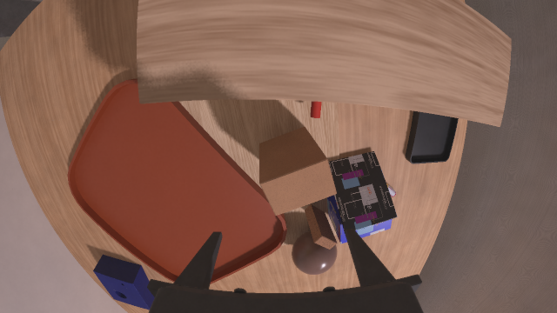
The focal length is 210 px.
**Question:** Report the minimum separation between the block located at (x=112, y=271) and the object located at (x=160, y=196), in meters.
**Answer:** 0.046

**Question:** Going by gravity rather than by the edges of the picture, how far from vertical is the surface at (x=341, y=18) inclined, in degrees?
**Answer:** 90

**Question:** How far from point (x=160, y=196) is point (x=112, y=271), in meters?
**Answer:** 0.240

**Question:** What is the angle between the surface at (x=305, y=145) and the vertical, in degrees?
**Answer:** 0

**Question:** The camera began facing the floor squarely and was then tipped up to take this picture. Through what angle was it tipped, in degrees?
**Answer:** 24

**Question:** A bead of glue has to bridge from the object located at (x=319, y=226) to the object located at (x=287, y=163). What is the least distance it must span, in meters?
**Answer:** 0.073

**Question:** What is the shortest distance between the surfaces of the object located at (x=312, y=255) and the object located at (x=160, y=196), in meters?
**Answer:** 0.014

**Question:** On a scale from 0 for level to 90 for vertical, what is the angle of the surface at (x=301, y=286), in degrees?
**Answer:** 0

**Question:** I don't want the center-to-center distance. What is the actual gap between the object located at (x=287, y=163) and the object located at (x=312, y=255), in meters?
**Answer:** 0.104

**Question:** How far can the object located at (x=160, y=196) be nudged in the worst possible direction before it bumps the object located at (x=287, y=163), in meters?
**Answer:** 0.027

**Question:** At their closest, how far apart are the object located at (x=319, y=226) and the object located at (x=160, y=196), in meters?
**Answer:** 0.029

